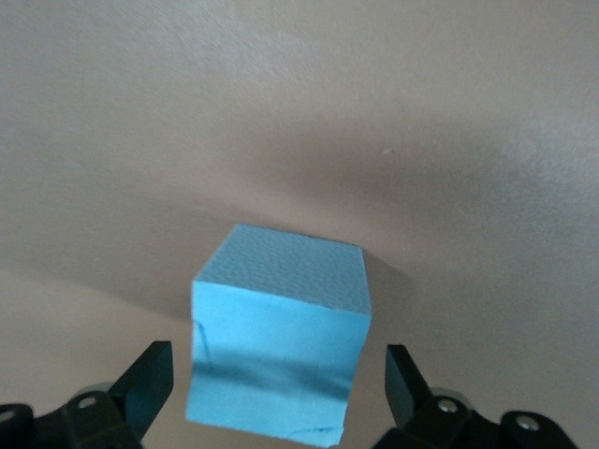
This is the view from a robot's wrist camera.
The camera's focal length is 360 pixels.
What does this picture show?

A light blue block sits on a plain beige-grey surface between the two black fingers of a gripper.

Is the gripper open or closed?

The gripper is open.

how far away is the spot at (394, 52) from the blue block @ (281, 337)
Roughly is fine. Don't use digits.

Eleven centimetres.

Distance of the blue block @ (281, 337) from the lens? Roughly is fine. Don't use digits.

Twelve centimetres.

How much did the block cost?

The photo can't show that.

